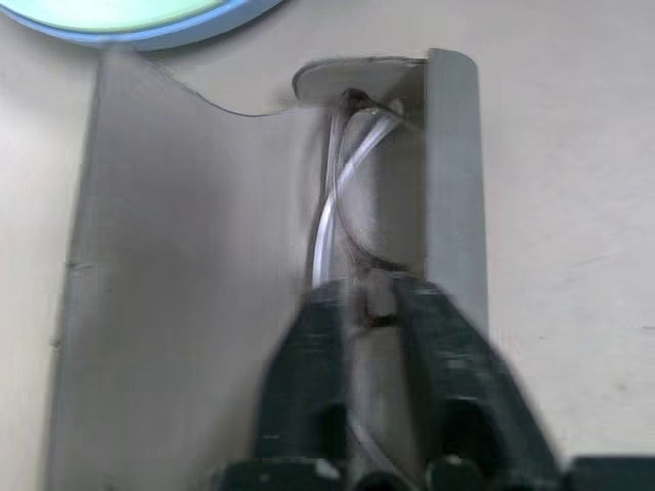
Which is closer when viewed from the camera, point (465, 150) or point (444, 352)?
point (444, 352)

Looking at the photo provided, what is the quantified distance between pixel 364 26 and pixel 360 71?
0.04m

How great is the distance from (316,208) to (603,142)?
0.09 m

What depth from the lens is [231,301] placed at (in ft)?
0.40

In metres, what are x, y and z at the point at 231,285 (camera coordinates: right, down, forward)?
(-0.029, 0.012, 0.122)

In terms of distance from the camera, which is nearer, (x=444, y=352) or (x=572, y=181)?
(x=444, y=352)

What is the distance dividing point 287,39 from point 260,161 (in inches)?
2.00

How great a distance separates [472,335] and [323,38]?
11.9 cm

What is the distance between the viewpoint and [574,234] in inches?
4.49

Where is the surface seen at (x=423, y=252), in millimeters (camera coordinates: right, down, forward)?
(24, 1, 102)

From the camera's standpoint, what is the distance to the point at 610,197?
114 mm

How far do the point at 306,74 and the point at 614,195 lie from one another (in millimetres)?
96

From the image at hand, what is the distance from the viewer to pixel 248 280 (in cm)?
12.4

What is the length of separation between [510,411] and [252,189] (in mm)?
96

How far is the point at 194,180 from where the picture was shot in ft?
0.40

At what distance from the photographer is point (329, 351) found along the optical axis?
0.07m

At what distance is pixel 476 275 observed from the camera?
3.81 inches

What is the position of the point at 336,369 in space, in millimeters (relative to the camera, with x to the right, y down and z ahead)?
(1, 21, 68)

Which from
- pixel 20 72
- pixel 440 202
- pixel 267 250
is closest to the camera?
pixel 440 202

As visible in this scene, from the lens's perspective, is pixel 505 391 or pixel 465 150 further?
pixel 465 150

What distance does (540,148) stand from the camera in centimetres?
12.0

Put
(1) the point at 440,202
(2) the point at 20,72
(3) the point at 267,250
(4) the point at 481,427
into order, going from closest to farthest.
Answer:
(4) the point at 481,427
(1) the point at 440,202
(3) the point at 267,250
(2) the point at 20,72

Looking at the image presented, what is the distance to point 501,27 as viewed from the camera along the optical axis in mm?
130
